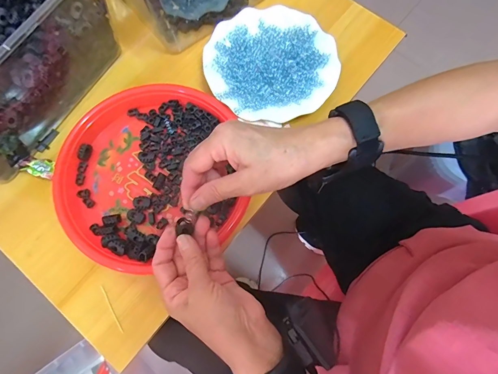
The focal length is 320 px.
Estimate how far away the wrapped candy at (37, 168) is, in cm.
41.0
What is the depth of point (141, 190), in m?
0.394
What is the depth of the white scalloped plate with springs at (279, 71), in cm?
44.7
